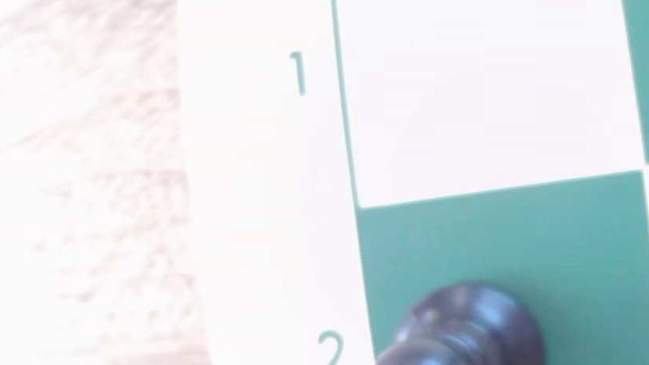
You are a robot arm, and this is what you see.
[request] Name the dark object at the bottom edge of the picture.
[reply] A dark chess piece.
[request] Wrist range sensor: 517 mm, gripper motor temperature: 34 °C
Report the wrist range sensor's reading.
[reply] The wrist range sensor reads 517 mm.
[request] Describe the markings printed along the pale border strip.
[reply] The pale border has the green numerals 1 and 2 printed on it.
[request] At what distance from the camera does the spot at 407,148 appear? (in cm)
[reply] 12.6 centimeters.
[request] Depth reading at the point @ 458,363? (in cm)
[reply] 9.7 centimeters.
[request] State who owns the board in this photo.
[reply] Can't tell from the photo.
